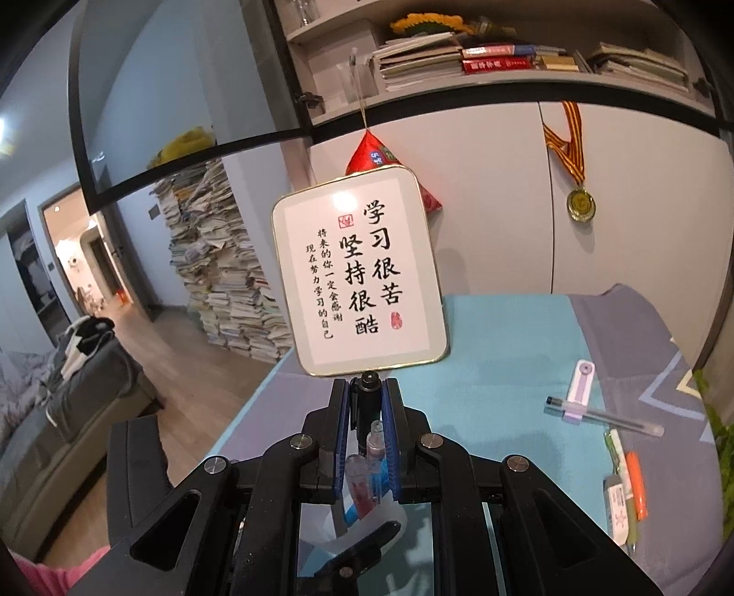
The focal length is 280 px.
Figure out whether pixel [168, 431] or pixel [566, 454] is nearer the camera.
pixel [566, 454]
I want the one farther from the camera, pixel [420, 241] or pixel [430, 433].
pixel [420, 241]
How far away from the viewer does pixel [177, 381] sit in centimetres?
134.8 cm
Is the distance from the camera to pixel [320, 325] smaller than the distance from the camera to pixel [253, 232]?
yes
